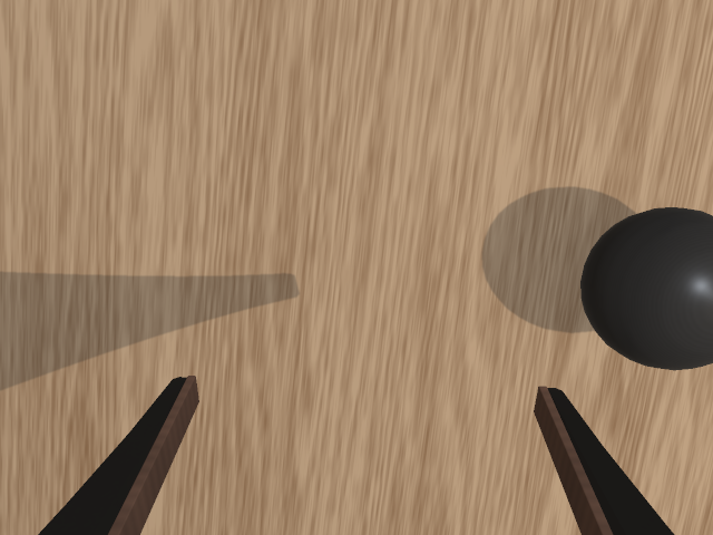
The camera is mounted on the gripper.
What lateral correction lines the TCP up with the ball?
Answer:
right: 67 mm
Is the arm lined up on pixel x=119, y=281, give or take 34 mm? (yes/no)
Answer:
no
What's the distance to the ball from the camera position?
Answer:
130 mm
What's the offset between my fingertips and pixel x=500, y=132, per axis of my own frame?
Answer:
right: 37 mm, then up: 35 mm, then forward: 75 mm
